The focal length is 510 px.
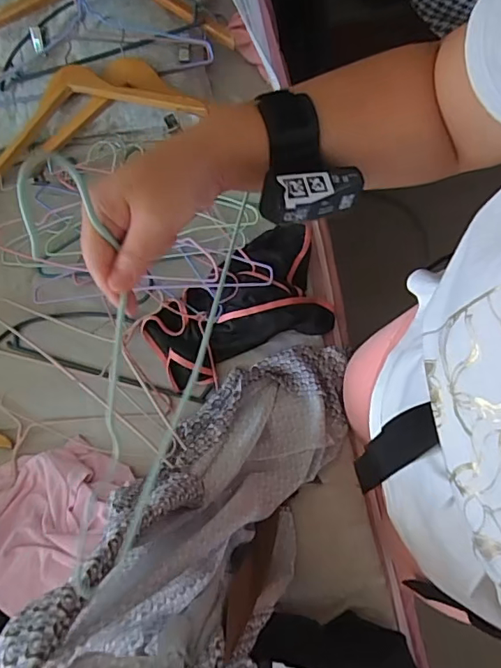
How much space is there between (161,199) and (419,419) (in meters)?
0.228

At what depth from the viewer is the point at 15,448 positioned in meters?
0.798

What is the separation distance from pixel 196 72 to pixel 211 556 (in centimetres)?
76.8

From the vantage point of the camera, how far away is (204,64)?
86.6 cm

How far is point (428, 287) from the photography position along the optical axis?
43.2cm

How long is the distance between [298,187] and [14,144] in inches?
30.64

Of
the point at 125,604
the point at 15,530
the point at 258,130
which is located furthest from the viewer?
the point at 15,530

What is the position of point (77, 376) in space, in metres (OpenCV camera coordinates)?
(-0.281, 0.065, 0.823)

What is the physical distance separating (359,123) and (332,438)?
1.694 feet

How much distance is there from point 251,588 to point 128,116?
0.774 metres

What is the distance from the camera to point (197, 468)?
0.684 meters

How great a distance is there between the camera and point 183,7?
85.6 cm

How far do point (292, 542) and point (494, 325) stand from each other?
554 mm

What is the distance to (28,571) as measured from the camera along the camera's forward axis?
69.4 cm

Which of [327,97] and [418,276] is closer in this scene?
[327,97]

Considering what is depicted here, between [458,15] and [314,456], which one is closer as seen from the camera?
[314,456]

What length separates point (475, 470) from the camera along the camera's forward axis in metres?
0.286

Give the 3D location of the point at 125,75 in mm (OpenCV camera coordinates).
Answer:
(-218, -449, 853)

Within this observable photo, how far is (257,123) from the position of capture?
1.111ft

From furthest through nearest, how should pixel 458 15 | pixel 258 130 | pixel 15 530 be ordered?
pixel 458 15
pixel 15 530
pixel 258 130

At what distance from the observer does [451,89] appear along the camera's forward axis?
13.84 inches

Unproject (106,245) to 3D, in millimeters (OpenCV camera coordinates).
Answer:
(-94, -58, 324)

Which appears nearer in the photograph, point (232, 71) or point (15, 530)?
point (15, 530)
